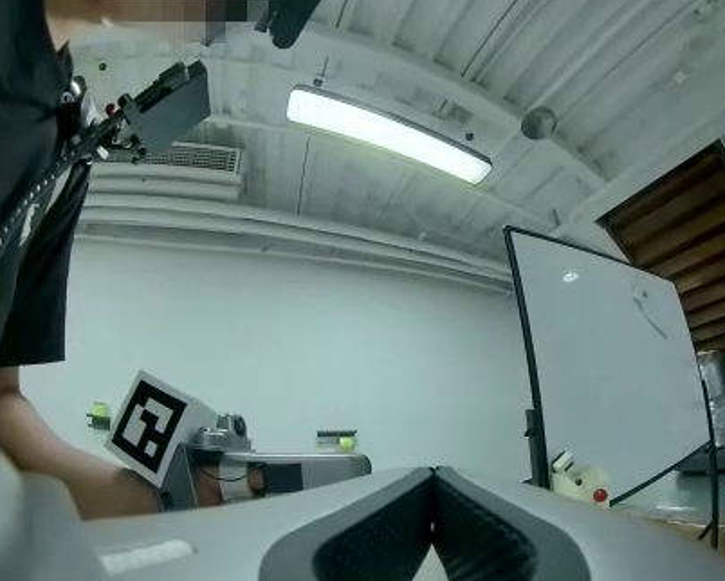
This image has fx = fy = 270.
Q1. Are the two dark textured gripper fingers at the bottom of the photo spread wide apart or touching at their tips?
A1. The fingers are closed, with their tips touching.

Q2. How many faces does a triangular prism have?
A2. A triangular prism has five faces.

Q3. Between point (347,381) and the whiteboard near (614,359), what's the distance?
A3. The vector from point (347,381) to the whiteboard near (614,359) has a length of 1.87 meters.

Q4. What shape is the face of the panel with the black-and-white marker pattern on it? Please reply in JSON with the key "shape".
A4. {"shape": "square"}

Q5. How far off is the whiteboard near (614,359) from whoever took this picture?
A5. The range from the camera to the whiteboard near (614,359) is 0.62 meters.

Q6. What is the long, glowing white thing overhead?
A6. It is a ceiling light fixture.

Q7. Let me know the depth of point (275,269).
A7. Looking through the camera, point (275,269) is about 2.48 meters away.

